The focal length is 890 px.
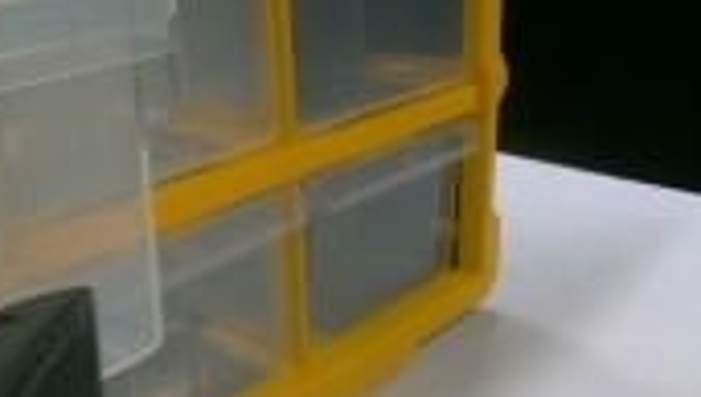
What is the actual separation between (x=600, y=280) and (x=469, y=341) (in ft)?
0.339

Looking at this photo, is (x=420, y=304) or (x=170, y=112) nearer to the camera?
(x=170, y=112)

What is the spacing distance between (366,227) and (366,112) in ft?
0.164

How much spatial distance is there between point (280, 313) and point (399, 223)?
3.09 inches

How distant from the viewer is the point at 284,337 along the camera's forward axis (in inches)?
13.94

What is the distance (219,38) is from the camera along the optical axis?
295 millimetres

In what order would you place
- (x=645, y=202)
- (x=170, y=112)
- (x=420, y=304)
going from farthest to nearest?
(x=645, y=202), (x=420, y=304), (x=170, y=112)

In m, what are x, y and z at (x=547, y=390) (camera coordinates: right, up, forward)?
(0.087, -0.085, 0.386)

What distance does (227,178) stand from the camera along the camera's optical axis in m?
0.308

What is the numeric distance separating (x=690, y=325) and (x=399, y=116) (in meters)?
0.189

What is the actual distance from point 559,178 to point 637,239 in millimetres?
113

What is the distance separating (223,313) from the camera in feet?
1.061

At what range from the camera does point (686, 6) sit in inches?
36.68

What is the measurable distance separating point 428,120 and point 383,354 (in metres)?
0.103

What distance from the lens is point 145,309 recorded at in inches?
7.43

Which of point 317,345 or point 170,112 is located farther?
point 317,345

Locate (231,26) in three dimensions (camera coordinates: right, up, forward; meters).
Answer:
(-0.039, 0.056, 0.298)

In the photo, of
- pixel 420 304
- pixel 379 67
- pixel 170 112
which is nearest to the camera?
pixel 170 112

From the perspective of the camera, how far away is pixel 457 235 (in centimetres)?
44.2

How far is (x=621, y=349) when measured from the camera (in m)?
0.418

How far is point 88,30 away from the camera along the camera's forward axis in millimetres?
152

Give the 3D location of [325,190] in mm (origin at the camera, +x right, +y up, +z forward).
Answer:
(-9, 3, 341)
